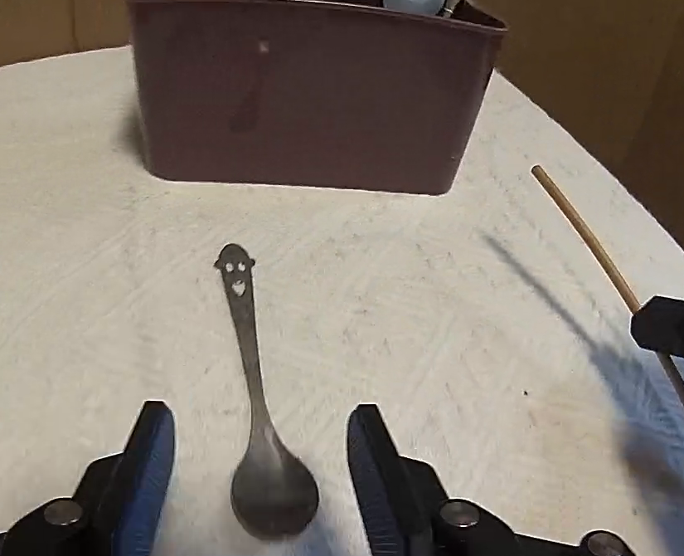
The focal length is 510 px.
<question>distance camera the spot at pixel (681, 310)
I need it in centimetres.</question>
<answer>17.9 cm</answer>
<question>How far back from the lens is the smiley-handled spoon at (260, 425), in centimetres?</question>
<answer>17.5 cm</answer>
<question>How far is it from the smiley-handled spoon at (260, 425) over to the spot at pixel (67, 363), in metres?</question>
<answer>0.079 m</answer>
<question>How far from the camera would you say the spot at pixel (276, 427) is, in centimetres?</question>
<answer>17.6 cm</answer>
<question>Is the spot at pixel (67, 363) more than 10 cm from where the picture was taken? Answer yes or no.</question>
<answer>Yes</answer>
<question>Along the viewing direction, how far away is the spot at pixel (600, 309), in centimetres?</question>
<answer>24.9 cm</answer>
